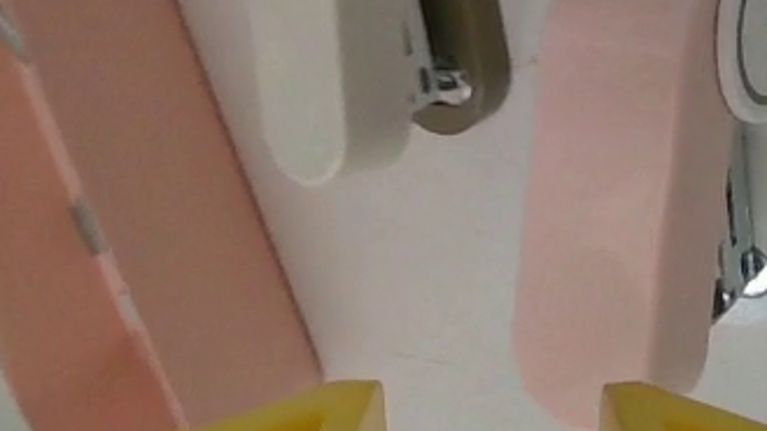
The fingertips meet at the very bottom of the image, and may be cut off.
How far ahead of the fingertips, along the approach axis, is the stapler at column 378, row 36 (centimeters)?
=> around 6.8 cm
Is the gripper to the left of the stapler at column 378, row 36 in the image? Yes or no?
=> no
